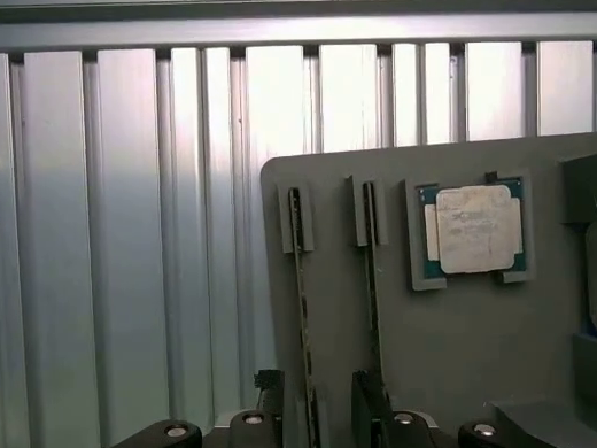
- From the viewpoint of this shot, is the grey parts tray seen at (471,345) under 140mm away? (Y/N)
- N.
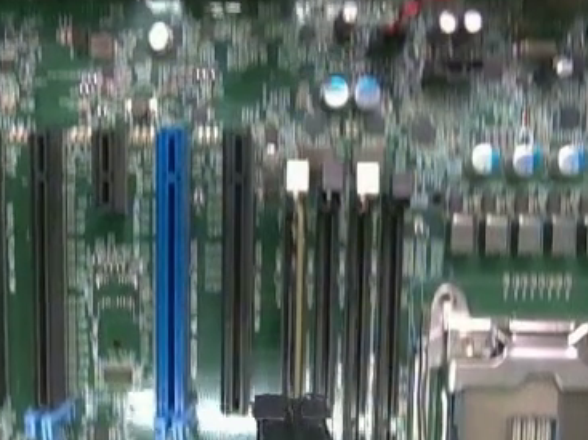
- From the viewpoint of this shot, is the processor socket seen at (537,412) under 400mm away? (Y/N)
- Y.
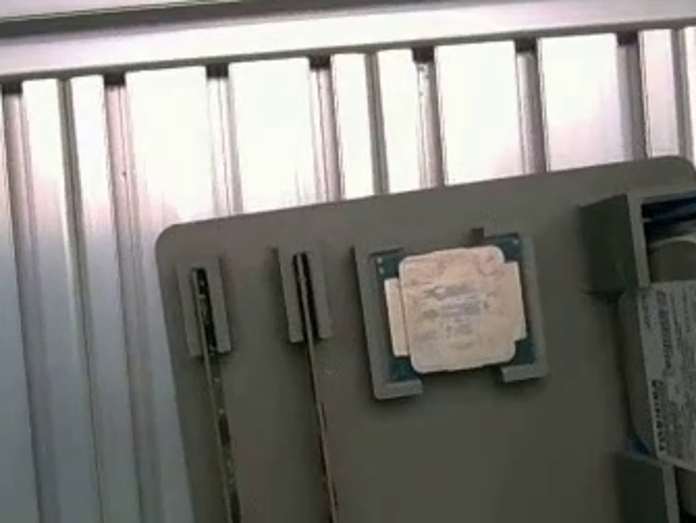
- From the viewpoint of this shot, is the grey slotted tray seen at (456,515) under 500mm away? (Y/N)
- Y.
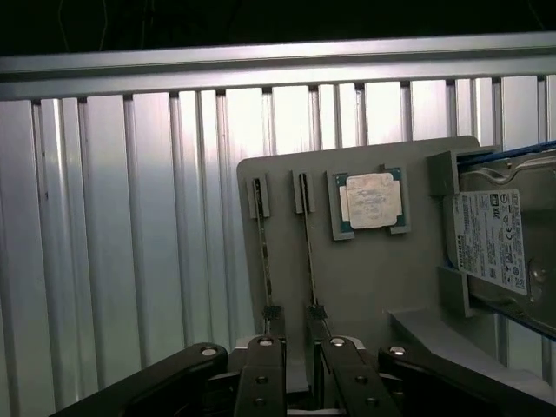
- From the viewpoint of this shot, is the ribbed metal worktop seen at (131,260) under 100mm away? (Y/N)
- N.
